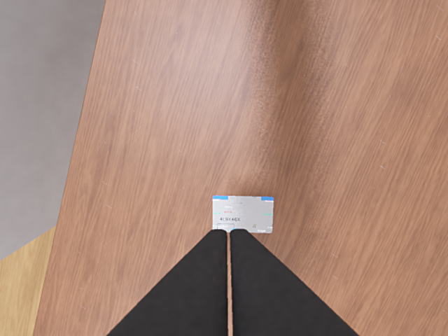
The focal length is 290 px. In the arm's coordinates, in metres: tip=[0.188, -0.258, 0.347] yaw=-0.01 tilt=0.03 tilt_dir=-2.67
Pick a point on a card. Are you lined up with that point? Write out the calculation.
Card: pixel (243, 213)
Spot straight below the gripper: (232, 151)
Offset right in the picture ≈ 0.013 m
Offset up in the picture ≈ -0.089 m
Picture right, in the arm's axes = (cos(yaw), sin(yaw)) = (cos(-0.01), sin(-0.01)) = (1.000, -0.010)
Picture up, in the arm's axes = (-sin(yaw), cos(yaw)) = (0.010, 1.000)
Move = offset right * picture right + offset up * picture up = 0.013 * (1.000, -0.010) + (-0.089) * (0.010, 1.000) = (0.012, -0.089) m
Target = tip + move = (0.188, -0.258) + (0.012, -0.089) = (0.200, -0.347) m
Length of the move = sqrt(0.012^2 + (-0.089)^2) = 0.090 m
Lined up (within 0.02 m)? 0.090 >= 0.02, so no
